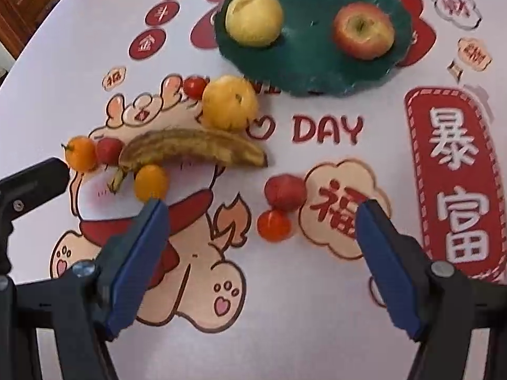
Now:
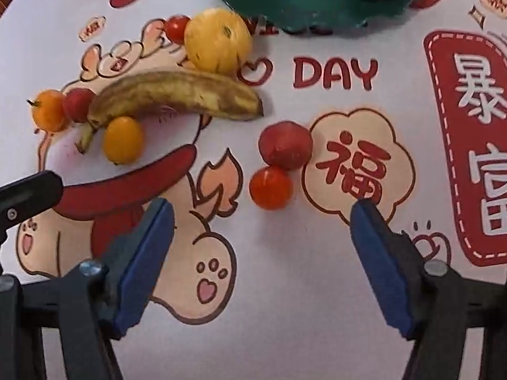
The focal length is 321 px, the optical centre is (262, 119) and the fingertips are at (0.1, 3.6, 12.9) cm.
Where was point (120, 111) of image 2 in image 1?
[148, 160]
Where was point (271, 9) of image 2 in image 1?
[274, 73]
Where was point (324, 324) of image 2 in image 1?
[319, 333]
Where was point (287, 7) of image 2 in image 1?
[288, 71]
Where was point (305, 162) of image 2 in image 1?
[301, 205]
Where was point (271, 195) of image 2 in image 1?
[274, 231]
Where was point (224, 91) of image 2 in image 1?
[236, 148]
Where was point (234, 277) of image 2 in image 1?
[244, 295]
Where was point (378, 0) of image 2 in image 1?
[366, 62]
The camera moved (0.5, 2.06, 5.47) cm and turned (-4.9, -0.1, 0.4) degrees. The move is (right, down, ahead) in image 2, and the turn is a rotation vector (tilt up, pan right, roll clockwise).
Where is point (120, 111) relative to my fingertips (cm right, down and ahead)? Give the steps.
Match in image 1: (148, 160)
Lens distortion: too large to triangulate
Depth by eye ≈ 23.3 cm
Right of the camera ≈ -11.1 cm
Down from the camera ≈ -0.6 cm
Offset = (right, down, depth) - fingertips = (-11.1, -0.6, 23.3) - (0.1, 3.6, 12.9) = (-11.2, -4.2, 10.4) cm
Between the fingers? no
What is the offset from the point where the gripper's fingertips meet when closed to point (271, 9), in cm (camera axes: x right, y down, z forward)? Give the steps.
Match in image 1: (274, 73)
Lens distortion: too large to triangulate
Depth by eye ≈ 28.2 cm
Right of the camera ≈ 0.9 cm
Down from the camera ≈ -10.0 cm
Offset = (right, down, depth) - fingertips = (0.9, -10.0, 28.2) - (0.1, 3.6, 12.9) = (0.8, -13.6, 15.3) cm
Between the fingers? no
